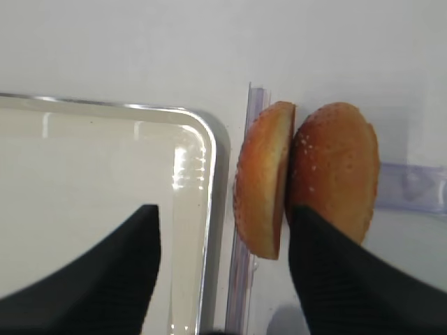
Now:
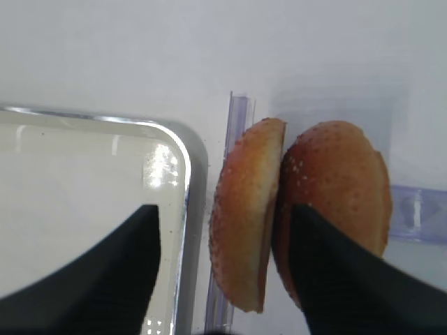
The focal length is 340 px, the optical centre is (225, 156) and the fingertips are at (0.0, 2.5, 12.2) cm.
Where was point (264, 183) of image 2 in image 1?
[276, 148]
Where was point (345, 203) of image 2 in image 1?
[341, 163]
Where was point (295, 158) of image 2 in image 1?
[304, 134]
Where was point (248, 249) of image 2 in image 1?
[264, 199]
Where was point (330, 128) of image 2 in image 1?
[332, 107]
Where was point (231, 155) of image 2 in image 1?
[250, 130]
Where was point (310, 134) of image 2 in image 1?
[316, 113]
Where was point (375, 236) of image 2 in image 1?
[366, 189]
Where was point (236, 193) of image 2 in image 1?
[254, 156]
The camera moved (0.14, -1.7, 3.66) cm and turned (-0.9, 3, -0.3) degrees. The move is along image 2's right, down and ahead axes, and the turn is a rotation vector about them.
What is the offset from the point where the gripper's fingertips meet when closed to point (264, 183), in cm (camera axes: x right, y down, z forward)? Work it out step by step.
Match in image 1: (276, 148)
Lens distortion: small
Corrected for the turn = (276, 148) rotated by (0.9, -3, 0.3) degrees = (258, 143)
Parallax in y = 143 - 183 = -40 px
Pixels from centre = 143 - 156 = -13 px
Depth = (focal length × move down - pixels from centre × move ahead) / parallax = (340 × (-1.7) - (-13) × 3.66) / (-40) = (-578 - (-47.58)) / (-40) = -530.42 / (-40) = 13.3 cm
Right of the camera = (x - centre x) × depth / focal length = (264 - 225) × 13.3 / 340 = 1.5 cm
Down from the camera = (y - centre y) × depth / focal length = (183 - 156) × 13.3 / 340 = 1.1 cm
Offset = (right, down, depth) - fingertips = (1.5, 1.1, 13.3) - (0.0, 2.5, 12.2) = (1.5, -1.4, 1.1) cm
Would closing now pinch that exact spot? maybe
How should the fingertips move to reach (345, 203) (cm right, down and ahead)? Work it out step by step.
Match in image 1: (341, 163)
Lens distortion: small
Corrected for the turn = (341, 163) rotated by (0.9, -3, 0.3) degrees = (321, 158)
Parallax in y = 158 - 203 = -45 px
Pixels from centre = 158 - 156 = 2 px
Depth = (focal length × move down - pixels from centre × move ahead) / parallax = (340 × (-1.7) - 2 × 3.66) / (-45) = (-578 - 7.32) / (-45) = -585.32 / (-45) = 13.0 cm
Right of the camera = (x - centre x) × depth / focal length = (345 - 225) × 13.0 / 340 = 4.6 cm
Down from the camera = (y - centre y) × depth / focal length = (203 - 156) × 13.0 / 340 = 1.8 cm
Offset = (right, down, depth) - fingertips = (4.6, 1.8, 13.0) - (0.0, 2.5, 12.2) = (4.6, -0.7, 0.8) cm
Would closing now pinch that exact spot? maybe
